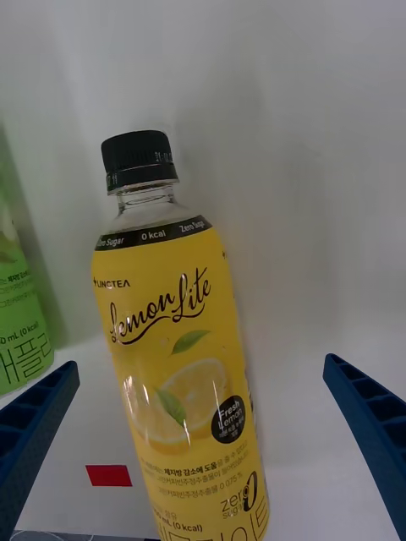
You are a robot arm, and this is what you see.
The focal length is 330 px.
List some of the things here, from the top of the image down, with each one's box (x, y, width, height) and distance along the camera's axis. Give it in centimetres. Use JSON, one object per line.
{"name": "yellow lemon drink bottle", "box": [92, 131, 177, 410], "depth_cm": 12.8}
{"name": "green drink bottle", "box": [0, 192, 53, 204], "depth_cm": 18.3}
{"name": "red rectangular sticker", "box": [85, 465, 47, 22], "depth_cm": 24.9}

